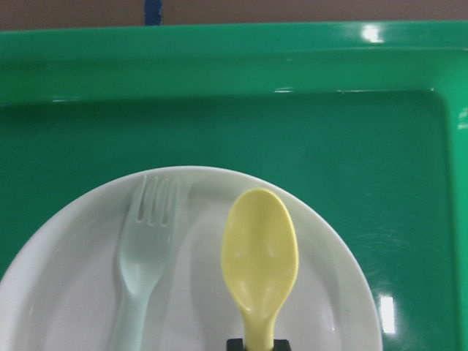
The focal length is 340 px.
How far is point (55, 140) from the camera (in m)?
0.18
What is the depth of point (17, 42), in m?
0.15
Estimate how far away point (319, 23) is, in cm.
15.7
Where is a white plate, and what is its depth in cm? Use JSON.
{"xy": [61, 292], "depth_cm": 17.0}
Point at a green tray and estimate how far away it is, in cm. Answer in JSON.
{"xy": [345, 113], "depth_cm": 19.0}
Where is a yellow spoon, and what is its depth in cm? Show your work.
Location: (259, 250)
Opposite edges: (221, 269), (297, 269)
Size in the image = 297 - 221 = 76 px
Real size ~ 3.4 cm
Depth = focal length * real size / size in the image = 340 * 3.4 / 76 = 15.2 cm
